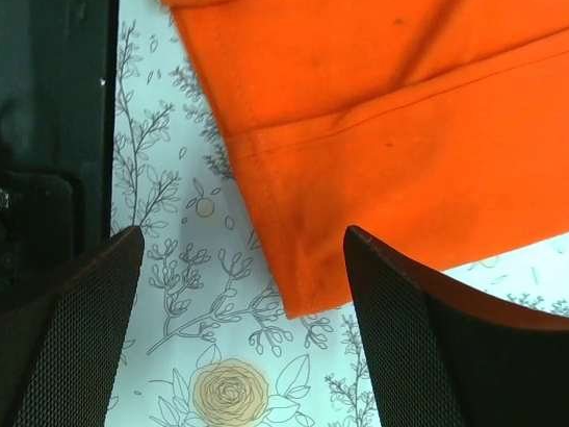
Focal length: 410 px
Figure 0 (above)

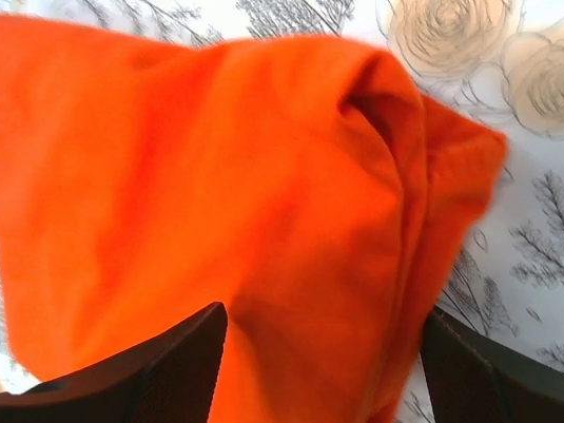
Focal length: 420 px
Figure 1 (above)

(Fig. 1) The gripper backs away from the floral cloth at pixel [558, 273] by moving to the left.
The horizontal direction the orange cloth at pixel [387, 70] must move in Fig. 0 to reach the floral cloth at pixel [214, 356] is left.
